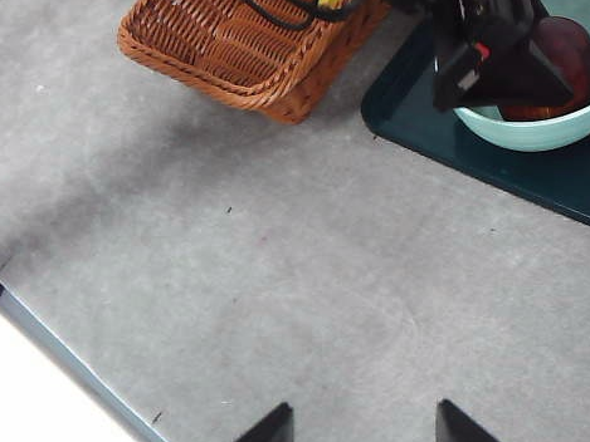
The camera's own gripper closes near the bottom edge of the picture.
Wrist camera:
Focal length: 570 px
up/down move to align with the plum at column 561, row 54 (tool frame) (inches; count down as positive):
-3.0
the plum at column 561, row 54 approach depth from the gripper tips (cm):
23.7
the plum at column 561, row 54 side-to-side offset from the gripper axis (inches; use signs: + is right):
4.3
